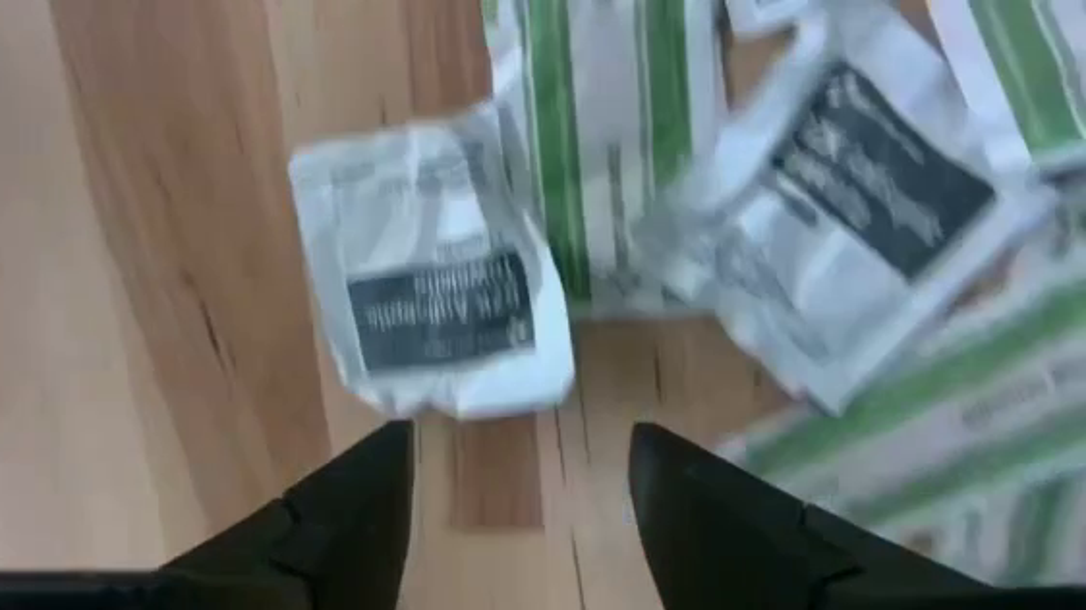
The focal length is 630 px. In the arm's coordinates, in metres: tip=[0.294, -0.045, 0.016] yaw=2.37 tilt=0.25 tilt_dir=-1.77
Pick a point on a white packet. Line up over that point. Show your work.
White packet: at (826, 230)
Where the gripper would land: (535, 433)
Offset right in the image ~ 0.052 m
Offset up in the image ~ 0.040 m
Image right, in the arm's axes = (cos(yaw), sin(yaw)) = (cos(2.37), sin(2.37)) = (-0.717, 0.697)
Image up, in the arm's axes = (-sin(yaw), cos(yaw)) = (-0.697, -0.717)
Move = offset right * image right + offset up * image up = 0.052 * (-0.717, 0.697) + 0.040 * (-0.697, -0.717) = (-0.065, 0.008) m
Target = tip + move = (0.294, -0.045) + (-0.065, 0.008) = (0.229, -0.037) m
Distance to move = sqrt((-0.065)**2 + 0.008**2) = 0.065 m
Lined up already (within 0.02 m)? 0.065 >= 0.02, so no
